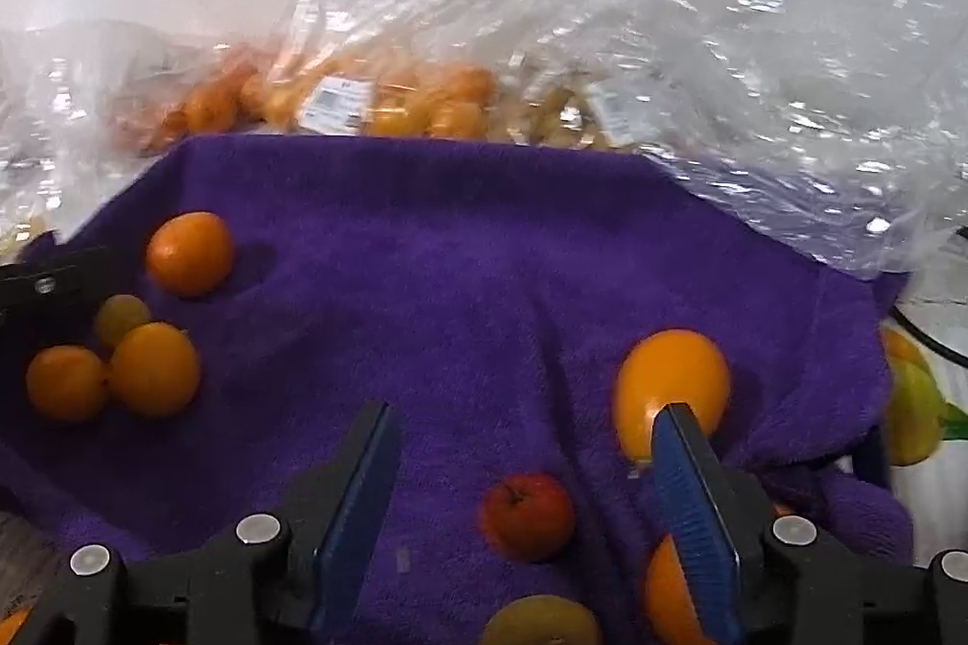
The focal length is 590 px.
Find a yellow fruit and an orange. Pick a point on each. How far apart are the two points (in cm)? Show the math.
Yellow fruit: at (676, 367), depth ~ 15.5 cm
Orange: at (191, 254), depth ~ 22.3 cm
Difference in the image plane ~ 18.6 cm
Depth difference = 22.3 - 15.5 = 6.8 cm
Total distance = sqrt(difference in the image plane**2 + depth difference**2) = sqrt(18.6**2 + 6.8**2) = 19.8 cm
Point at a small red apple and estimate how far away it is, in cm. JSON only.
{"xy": [527, 518], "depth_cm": 13.4}
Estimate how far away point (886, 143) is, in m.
0.198
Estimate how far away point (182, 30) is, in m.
0.464
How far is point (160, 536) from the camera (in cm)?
14.4
